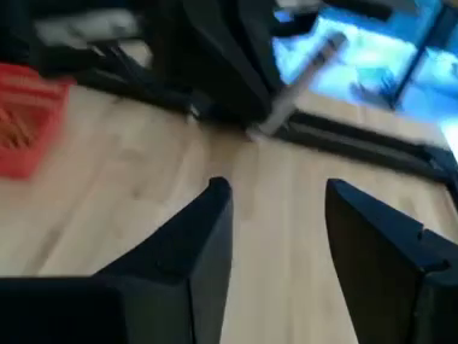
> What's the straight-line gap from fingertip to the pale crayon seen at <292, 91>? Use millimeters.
75 millimetres
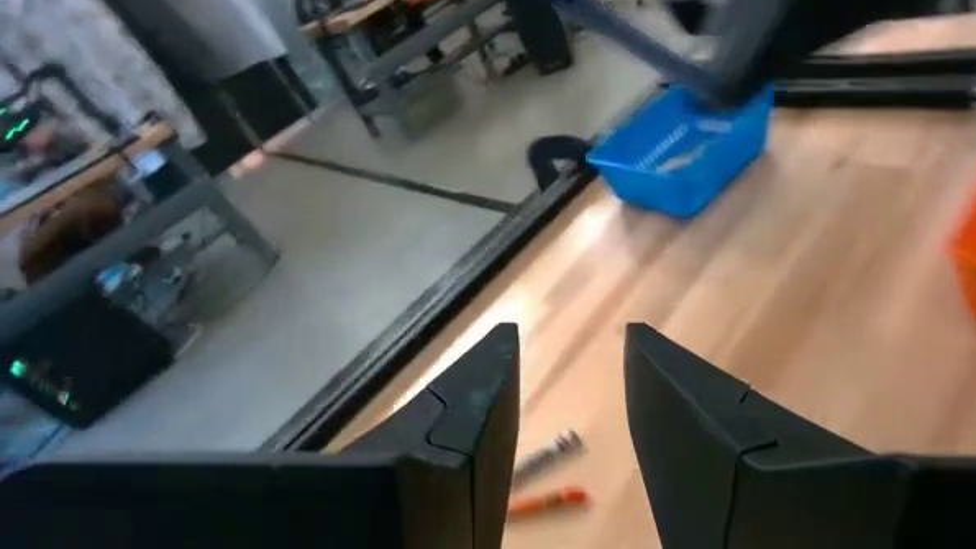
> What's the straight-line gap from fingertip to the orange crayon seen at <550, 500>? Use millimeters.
248 millimetres
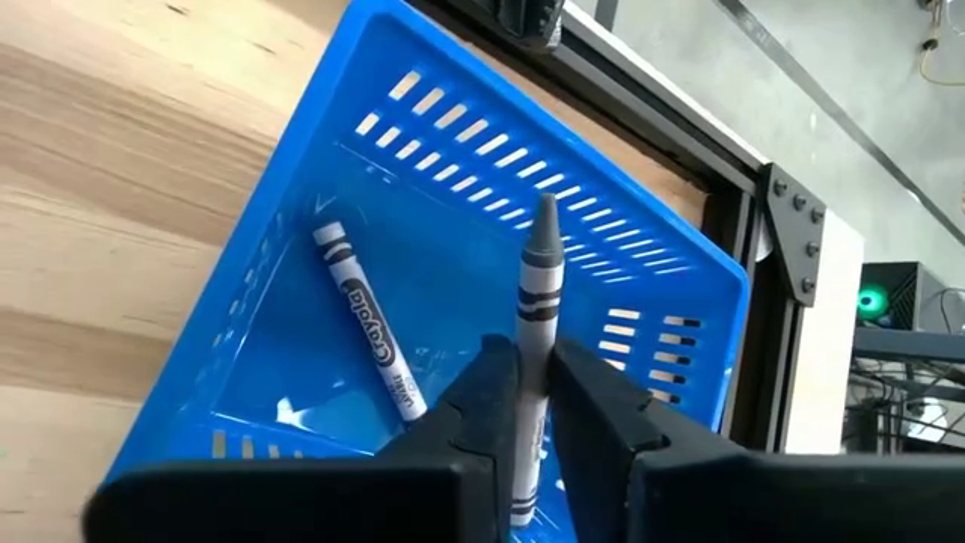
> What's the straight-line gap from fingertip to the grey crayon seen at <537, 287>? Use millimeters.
22 millimetres
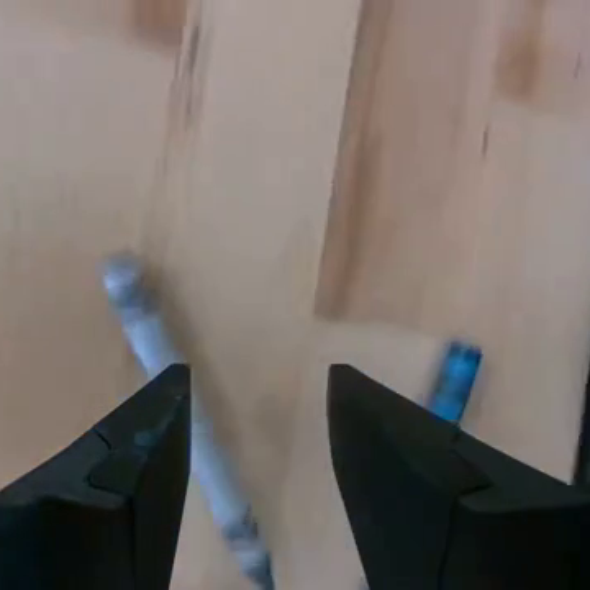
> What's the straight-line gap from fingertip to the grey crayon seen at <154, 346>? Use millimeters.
29 millimetres
